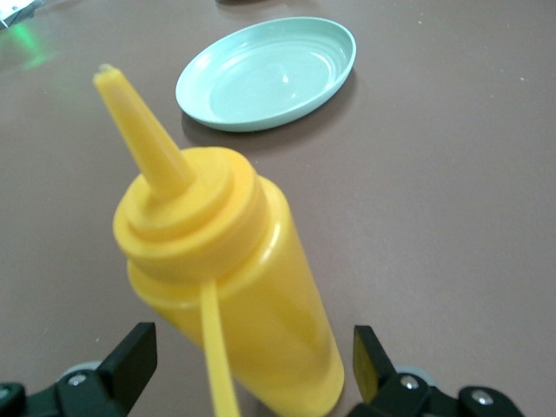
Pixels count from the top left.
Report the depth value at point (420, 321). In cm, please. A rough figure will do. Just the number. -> 19
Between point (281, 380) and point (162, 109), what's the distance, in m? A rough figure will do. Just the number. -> 0.37
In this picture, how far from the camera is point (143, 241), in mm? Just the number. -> 77
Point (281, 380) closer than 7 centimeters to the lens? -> no
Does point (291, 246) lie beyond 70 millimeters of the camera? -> yes
